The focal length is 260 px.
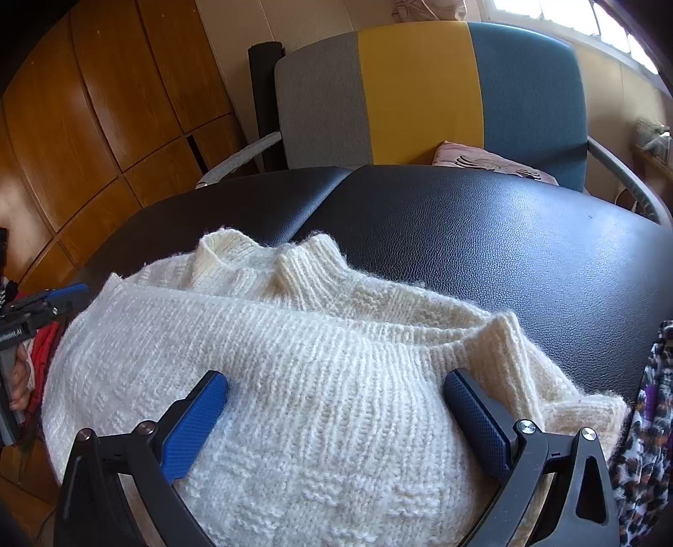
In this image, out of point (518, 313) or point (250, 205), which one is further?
point (250, 205)

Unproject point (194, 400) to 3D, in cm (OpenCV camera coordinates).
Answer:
(-5.4, 4.1, 8.6)

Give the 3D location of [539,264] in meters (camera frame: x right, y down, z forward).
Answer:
(0.172, -0.027, 0.169)

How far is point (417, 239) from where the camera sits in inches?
8.76

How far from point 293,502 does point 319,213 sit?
0.914 ft

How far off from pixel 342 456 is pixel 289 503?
1.09 inches

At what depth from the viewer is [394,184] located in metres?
0.306

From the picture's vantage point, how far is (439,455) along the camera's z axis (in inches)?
3.11

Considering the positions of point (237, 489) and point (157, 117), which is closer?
point (237, 489)

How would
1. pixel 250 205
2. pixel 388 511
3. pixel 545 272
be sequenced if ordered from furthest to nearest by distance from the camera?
1. pixel 250 205
2. pixel 545 272
3. pixel 388 511

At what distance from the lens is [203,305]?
148mm

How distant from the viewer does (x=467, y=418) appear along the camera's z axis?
0.085 metres

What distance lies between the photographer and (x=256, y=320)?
136mm

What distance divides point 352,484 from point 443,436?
3.9cm

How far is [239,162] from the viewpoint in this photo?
2.590ft

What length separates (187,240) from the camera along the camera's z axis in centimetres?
35.1

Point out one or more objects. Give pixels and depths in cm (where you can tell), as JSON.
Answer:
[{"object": "pink garment", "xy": [484, 160], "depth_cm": 59.5}, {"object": "leopard-print cloth", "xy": [648, 442]}, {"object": "cream knitted sweater", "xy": [303, 379], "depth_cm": 10.9}, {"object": "black padded table", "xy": [505, 244], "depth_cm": 19.3}]

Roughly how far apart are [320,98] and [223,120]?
2.711 feet
